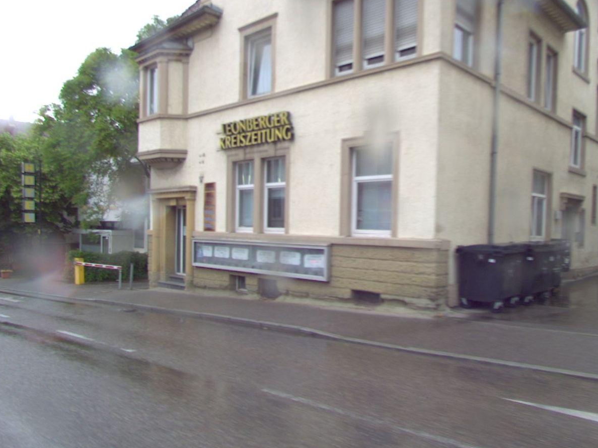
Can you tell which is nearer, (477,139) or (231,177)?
(477,139)

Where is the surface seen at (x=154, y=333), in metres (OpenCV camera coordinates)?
(-4.71, 3.51, 16.65)

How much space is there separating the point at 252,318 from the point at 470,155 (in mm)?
5581

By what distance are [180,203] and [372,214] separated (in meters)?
7.39

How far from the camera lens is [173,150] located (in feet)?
51.8

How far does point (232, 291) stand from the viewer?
1416cm

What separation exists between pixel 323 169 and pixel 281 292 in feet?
10.9

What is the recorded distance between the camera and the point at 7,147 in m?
35.7

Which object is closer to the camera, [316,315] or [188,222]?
[316,315]

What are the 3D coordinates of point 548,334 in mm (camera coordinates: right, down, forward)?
(3846, 1648, 7464)

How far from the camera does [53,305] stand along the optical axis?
1402 cm

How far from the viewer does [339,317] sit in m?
9.62

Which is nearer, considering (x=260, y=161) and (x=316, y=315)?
(x=316, y=315)

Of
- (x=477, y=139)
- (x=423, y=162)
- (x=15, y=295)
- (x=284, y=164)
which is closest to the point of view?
(x=423, y=162)

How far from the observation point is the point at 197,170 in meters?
15.4

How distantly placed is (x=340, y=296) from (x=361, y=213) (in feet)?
6.19

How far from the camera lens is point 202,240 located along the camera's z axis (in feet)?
48.7

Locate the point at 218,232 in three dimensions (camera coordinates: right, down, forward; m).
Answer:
(-2.27, 0.25, 14.45)

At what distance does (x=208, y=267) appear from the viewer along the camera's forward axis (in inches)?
585

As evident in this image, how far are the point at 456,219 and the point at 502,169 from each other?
243cm

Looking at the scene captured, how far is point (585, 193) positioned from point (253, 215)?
10.8 metres

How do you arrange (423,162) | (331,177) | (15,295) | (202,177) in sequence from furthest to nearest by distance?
(15,295) → (202,177) → (331,177) → (423,162)

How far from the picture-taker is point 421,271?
379 inches
